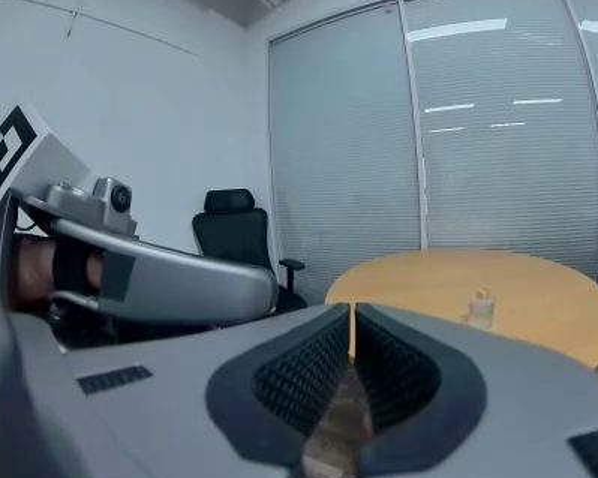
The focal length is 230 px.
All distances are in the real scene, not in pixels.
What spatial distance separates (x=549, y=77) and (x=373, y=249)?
146.1 centimetres

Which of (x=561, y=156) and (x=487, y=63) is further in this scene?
(x=487, y=63)

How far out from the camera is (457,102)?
2.834 ft

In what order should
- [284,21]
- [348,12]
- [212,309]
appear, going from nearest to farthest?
1. [212,309]
2. [348,12]
3. [284,21]

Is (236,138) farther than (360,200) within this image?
Yes

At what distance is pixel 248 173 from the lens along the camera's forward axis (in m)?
1.748

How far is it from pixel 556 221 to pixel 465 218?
531 millimetres

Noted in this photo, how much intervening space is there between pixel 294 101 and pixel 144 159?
1.028 metres

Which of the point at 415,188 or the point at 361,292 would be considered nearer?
the point at 361,292

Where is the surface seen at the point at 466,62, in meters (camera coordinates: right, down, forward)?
(0.877, -0.939, 0.758)

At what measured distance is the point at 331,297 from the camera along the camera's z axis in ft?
2.641

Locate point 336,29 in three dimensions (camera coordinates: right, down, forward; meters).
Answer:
(0.182, -1.389, 1.101)

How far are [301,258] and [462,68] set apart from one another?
1.623 m

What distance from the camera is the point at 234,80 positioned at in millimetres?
1524

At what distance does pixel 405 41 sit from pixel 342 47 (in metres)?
0.421

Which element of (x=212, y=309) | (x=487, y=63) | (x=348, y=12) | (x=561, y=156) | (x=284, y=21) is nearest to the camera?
(x=212, y=309)

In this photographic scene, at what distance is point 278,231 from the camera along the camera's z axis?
1759mm

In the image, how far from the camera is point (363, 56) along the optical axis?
106.6 cm

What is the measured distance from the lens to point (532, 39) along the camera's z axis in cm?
48.7

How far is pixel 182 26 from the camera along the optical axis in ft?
3.595

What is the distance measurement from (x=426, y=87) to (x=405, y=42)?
1.072ft

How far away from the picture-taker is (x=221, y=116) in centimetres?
150.9

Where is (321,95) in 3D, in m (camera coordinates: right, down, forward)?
(0.115, -0.936, 1.290)
